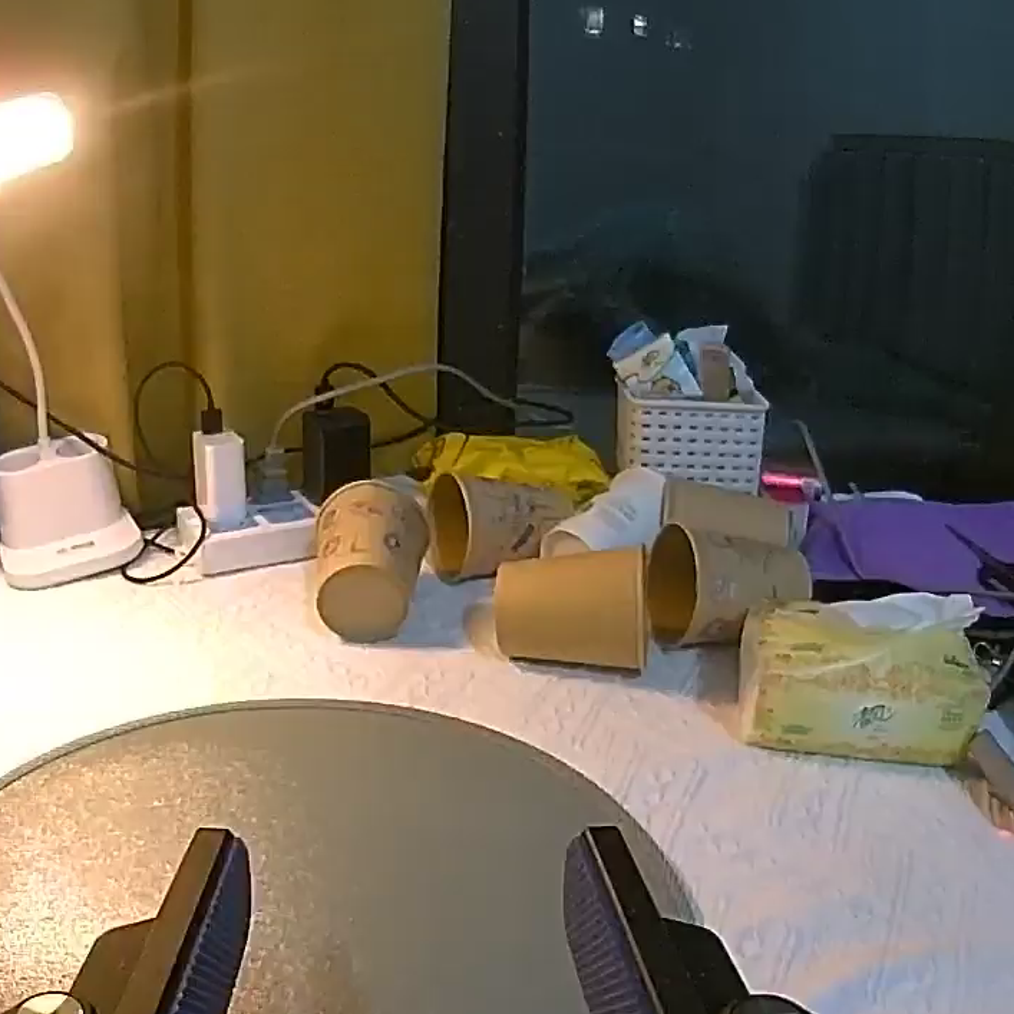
If the desk lamp were picked up and set down at the paper cup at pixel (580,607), which way would it have moved across the image: left or right?
A: right
B: left

A

Is the paper cup more than 30 millimeters in width?
A: Yes
B: No

A

